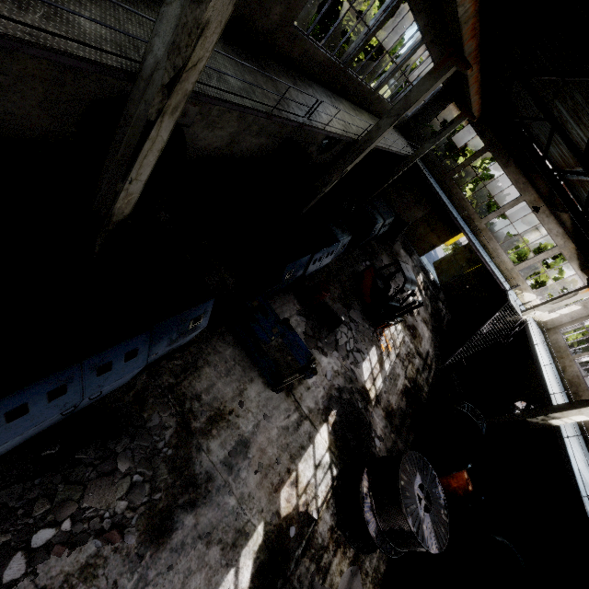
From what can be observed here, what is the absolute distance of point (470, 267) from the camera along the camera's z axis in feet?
75.0

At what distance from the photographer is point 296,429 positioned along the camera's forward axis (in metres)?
7.99

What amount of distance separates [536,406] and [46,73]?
73.9ft

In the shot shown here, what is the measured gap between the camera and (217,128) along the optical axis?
32.3 feet

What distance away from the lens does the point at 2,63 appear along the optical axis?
5102 mm

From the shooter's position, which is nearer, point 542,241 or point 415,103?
point 415,103

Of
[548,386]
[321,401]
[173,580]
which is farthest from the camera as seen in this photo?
[548,386]

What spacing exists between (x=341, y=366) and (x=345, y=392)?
1054 mm

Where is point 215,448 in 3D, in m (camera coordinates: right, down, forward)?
(-1.69, 3.32, 6.34)

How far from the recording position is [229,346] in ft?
25.6

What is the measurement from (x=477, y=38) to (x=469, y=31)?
3.04 feet

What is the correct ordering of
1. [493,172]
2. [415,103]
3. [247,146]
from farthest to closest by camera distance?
[493,172]
[247,146]
[415,103]

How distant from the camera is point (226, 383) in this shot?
7254 millimetres

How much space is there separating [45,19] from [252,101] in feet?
11.6

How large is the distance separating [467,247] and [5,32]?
27167 mm

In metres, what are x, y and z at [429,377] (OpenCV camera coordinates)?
(6.82, 4.21, 14.89)

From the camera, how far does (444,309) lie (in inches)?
872

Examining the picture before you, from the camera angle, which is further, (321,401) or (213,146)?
(213,146)

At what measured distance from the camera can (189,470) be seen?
19.1ft

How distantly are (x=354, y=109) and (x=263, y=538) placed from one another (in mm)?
16048

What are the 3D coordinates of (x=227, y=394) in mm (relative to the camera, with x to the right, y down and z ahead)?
(-1615, 2417, 7129)

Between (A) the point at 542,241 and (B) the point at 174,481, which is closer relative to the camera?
(B) the point at 174,481

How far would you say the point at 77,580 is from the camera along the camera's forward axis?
4.22 metres
